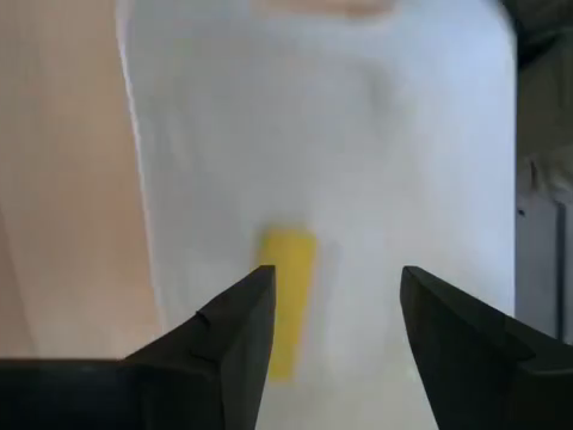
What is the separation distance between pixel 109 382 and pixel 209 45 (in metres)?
0.178

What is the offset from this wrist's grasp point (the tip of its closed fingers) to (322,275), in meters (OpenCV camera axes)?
(0.004, 0.013, 0.104)

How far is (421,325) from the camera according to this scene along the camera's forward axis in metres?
0.090

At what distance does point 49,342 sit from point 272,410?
11.4cm

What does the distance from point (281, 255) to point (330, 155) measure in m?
0.060

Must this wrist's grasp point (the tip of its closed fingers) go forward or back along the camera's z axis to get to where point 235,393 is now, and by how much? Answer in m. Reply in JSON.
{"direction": "back", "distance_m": 0.044}

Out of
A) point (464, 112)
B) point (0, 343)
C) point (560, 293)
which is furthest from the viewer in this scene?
point (560, 293)

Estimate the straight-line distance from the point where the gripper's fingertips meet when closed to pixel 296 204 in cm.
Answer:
10.0

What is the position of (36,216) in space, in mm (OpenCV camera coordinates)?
(-103, 1, 165)

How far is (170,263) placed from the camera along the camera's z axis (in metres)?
0.186

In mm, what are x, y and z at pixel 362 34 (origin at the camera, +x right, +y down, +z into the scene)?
(43, -102, 215)

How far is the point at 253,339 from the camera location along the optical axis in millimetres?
76

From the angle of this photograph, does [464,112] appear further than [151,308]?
Yes

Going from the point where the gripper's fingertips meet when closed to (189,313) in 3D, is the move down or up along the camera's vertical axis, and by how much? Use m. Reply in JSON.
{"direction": "down", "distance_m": 0.028}

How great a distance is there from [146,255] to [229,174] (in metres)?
0.054

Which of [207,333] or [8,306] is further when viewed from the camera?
[8,306]

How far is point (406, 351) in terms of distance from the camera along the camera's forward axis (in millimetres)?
235

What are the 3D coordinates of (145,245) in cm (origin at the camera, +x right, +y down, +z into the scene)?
(-6.5, 1.4, 18.2)

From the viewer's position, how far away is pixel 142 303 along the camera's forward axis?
183mm

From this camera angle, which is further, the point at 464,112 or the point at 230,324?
the point at 464,112

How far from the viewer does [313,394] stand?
0.216 m

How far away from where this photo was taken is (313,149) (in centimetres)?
20.6

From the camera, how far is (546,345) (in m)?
0.062

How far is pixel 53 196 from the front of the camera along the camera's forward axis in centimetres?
16.6

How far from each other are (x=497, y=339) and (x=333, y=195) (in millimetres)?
151

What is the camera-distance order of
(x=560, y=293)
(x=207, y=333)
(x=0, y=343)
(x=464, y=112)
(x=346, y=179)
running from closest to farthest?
(x=207, y=333)
(x=0, y=343)
(x=346, y=179)
(x=464, y=112)
(x=560, y=293)
